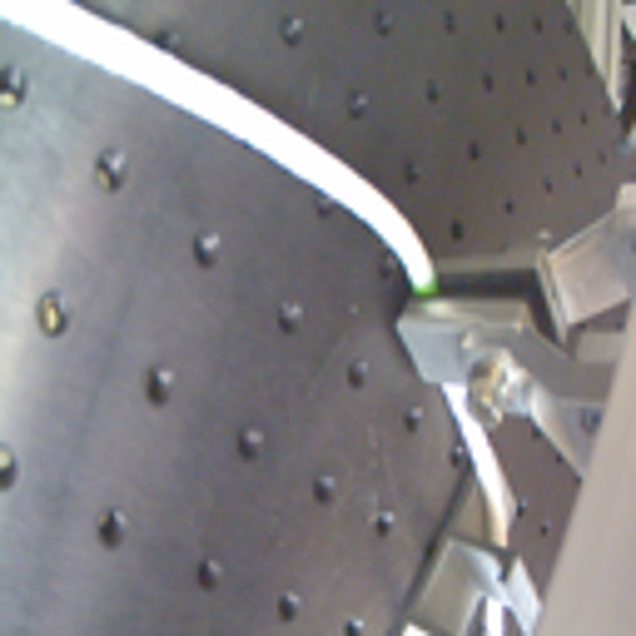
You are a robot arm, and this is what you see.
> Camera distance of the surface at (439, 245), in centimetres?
16.6
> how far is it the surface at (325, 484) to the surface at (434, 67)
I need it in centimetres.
10.9
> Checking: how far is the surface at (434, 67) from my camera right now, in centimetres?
16.6
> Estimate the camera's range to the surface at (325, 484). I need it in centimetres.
13.7
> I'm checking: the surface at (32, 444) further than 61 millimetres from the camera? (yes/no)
Yes.
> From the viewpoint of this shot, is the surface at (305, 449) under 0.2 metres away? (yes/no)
Yes.
